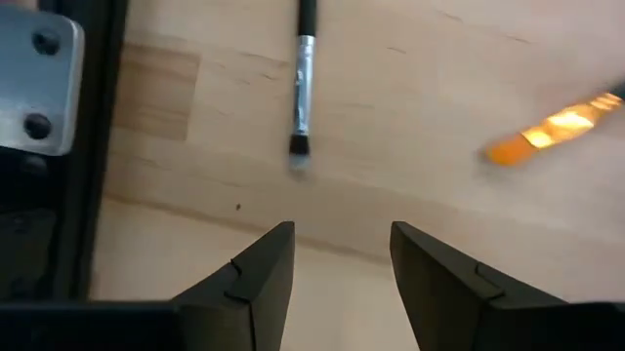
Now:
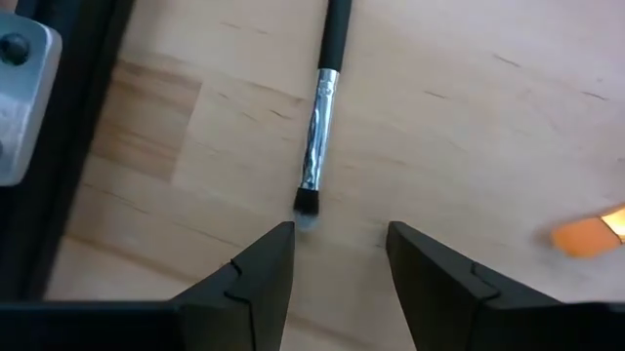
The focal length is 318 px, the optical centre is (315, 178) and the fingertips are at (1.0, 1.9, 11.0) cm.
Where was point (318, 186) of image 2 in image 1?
[307, 132]
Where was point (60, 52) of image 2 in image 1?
[83, 40]
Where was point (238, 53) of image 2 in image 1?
[228, 27]
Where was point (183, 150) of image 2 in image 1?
[191, 114]
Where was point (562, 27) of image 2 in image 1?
out of view
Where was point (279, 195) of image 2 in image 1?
[275, 142]
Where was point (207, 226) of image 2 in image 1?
[220, 175]
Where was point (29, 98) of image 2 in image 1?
[67, 82]
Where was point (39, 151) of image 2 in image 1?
[80, 122]
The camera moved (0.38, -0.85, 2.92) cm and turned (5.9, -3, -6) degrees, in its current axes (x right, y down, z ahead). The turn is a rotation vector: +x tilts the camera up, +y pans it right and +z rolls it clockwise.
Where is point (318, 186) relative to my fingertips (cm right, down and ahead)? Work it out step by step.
In image 1: (307, 132)
Lens distortion: small
Corrected for the turn = (307, 132) rotated by (-5.9, 3, 6) degrees = (327, 165)
Disparity in y = 165 - 186 = -21 px
Pixels from centre = 165 - 178 = -13 px
Depth = (focal length · move down - pixels from centre · move ahead) / disparity = (318 · (-0.85) - (-13) · 2.92) / (-21) = (-270.3 - (-37.96)) / (-21) = -232.34 / (-21) = 11.1 cm
Right of the camera = (x - centre x) · depth / focal length = (318 - 315) · 11.1 / 318 = 0.1 cm
Down from the camera = (y - centre y) · depth / focal length = (186 - 178) · 11.1 / 318 = 0.3 cm
Offset = (right, down, depth) - fingertips = (0.1, 0.3, 11.1) - (1.0, 1.9, 11.0) = (-0.9, -1.6, 0.1) cm
Between the fingers? maybe
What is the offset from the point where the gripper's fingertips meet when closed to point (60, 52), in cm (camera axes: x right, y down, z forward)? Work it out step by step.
In image 1: (83, 40)
Lens distortion: small
Corrected for the turn = (83, 40) rotated by (-5.9, 3, 6) degrees = (129, 61)
Disparity in x = 129 - 60 = 69 px
Pixels from centre = 129 - 315 = -186 px
Depth = (focal length · move right - pixels from centre · move ahead) / disparity = (318 · 0.38 - (-186) · 2.92) / 69 = (120.84 - (-543.12)) / 69 = 663.96 / 69 = 9.6 cm
Right of the camera = (x - centre x) · depth / focal length = (60 - 315) · 9.6 / 318 = -7.7 cm
Down from the camera = (y - centre y) · depth / focal length = (52 - 178) · 9.6 / 318 = -3.8 cm
Offset = (right, down, depth) - fingertips = (-7.7, -3.8, 9.6) - (1.0, 1.9, 11.0) = (-8.7, -5.7, -1.4) cm
Between the fingers? no
